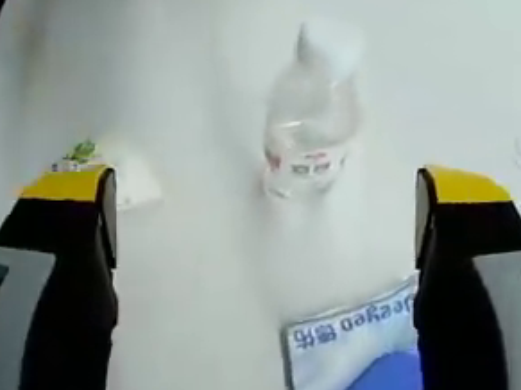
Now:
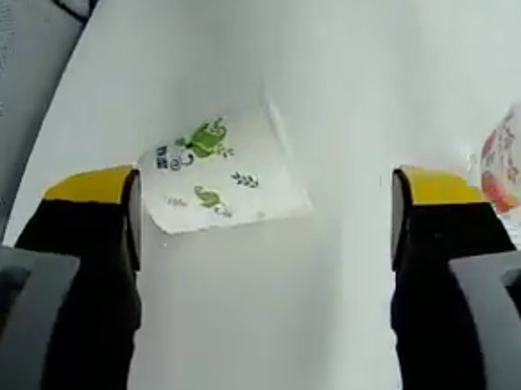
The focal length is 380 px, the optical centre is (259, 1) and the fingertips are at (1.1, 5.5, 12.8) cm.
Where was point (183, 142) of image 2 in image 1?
[68, 157]
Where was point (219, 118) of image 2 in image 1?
[88, 139]
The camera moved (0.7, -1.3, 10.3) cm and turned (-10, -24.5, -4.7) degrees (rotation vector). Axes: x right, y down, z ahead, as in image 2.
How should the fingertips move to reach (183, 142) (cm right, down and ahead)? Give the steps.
In image 1: (68, 157)
Lens distortion: too large to triangulate
Depth by eye ≈ 18.4 cm
Right of the camera ≈ -3.9 cm
Down from the camera ≈ 7.3 cm
Offset = (right, down, depth) - fingertips = (-3.9, 7.3, 18.4) - (1.1, 5.5, 12.8) = (-5.0, 1.8, 5.6) cm
Would the fingertips close on that exact spot? no
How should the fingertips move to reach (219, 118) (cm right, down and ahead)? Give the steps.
In image 1: (88, 139)
Lens distortion: too large to triangulate
Depth by eye ≈ 19.0 cm
Right of the camera ≈ -2.1 cm
Down from the camera ≈ 6.1 cm
Offset = (right, down, depth) - fingertips = (-2.1, 6.1, 19.0) - (1.1, 5.5, 12.8) = (-3.2, 0.6, 6.2) cm
Would the fingertips close on that exact spot? no
